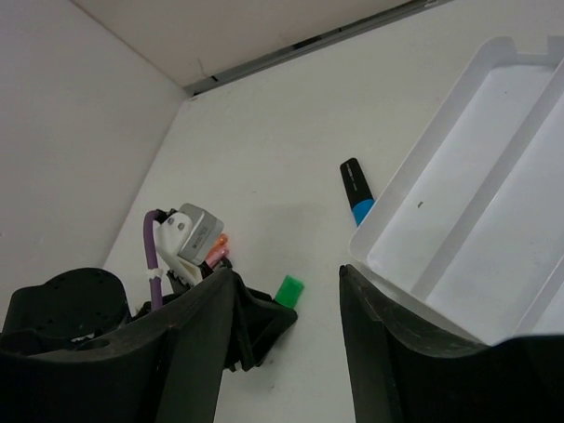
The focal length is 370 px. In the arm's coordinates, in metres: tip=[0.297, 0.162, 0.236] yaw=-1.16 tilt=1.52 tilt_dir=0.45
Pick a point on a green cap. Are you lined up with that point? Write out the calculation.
Green cap: at (290, 290)
Spot straight below the gripper: (453, 376)
Offset right in the picture ≈ -0.145 m
Offset up in the picture ≈ 0.110 m
Picture right, in the arm's axes = (cos(yaw), sin(yaw)) = (cos(-1.16), sin(-1.16)) = (0.399, -0.917)
Picture up, in the arm's axes = (-sin(yaw), cos(yaw)) = (0.917, 0.399)
Move = offset right × picture right + offset up × picture up = -0.145 × (0.399, -0.917) + 0.110 × (0.917, 0.399) = (0.043, 0.177) m
Target = tip + move = (0.297, 0.162) + (0.043, 0.177) = (0.340, 0.339) m
Length of the move = √(0.043² + 0.177²) = 0.182 m
Lined up (within 0.02 m)? 0.182 ≥ 0.02, so no
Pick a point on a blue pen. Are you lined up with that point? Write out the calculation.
Blue pen: at (358, 192)
Spot straight below the gripper: (453, 376)
Offset right in the picture ≈ -0.048 m
Offset up in the picture ≈ 0.196 m
Picture right, in the arm's axes = (cos(yaw), sin(yaw)) = (cos(-1.16), sin(-1.16)) = (0.399, -0.917)
Picture up, in the arm's axes = (-sin(yaw), cos(yaw)) = (0.917, 0.399)
Move = offset right × picture right + offset up × picture up = -0.048 × (0.399, -0.917) + 0.196 × (0.917, 0.399) = (0.161, 0.122) m
Target = tip + move = (0.297, 0.162) + (0.161, 0.122) = (0.458, 0.284) m
Length of the move = √(0.161² + 0.122²) = 0.202 m
Lined up (within 0.02 m)? 0.202 ≥ 0.02, so no
